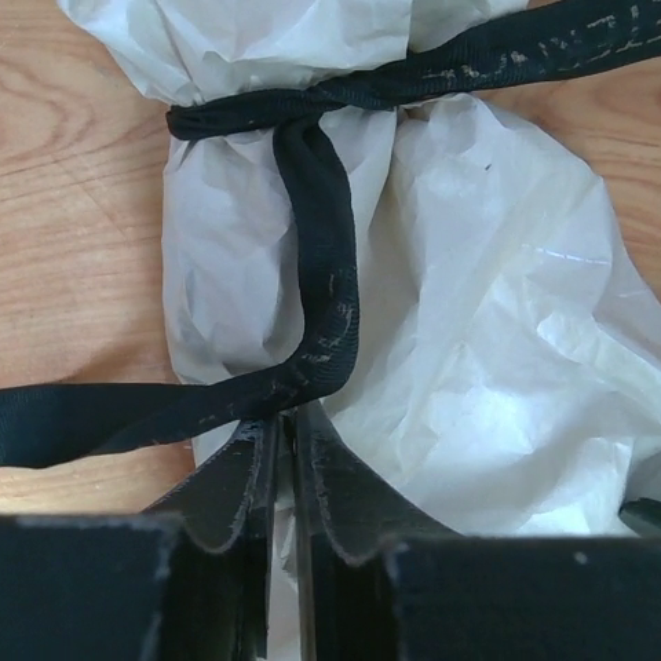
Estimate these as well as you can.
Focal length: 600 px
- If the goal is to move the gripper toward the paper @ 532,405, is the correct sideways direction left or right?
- right
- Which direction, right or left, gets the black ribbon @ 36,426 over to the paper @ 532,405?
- right
